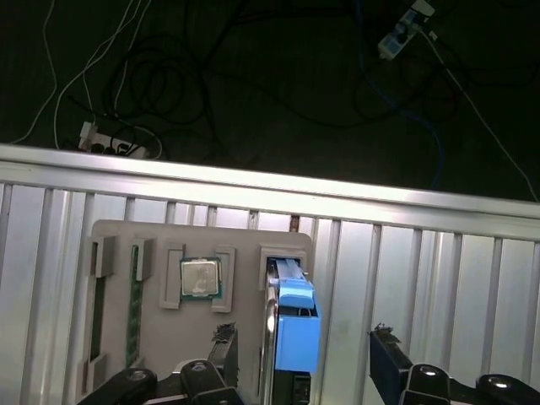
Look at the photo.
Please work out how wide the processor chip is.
3.5 cm.
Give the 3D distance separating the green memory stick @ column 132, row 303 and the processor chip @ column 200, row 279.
6.1 cm.
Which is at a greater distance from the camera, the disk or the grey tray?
The grey tray.
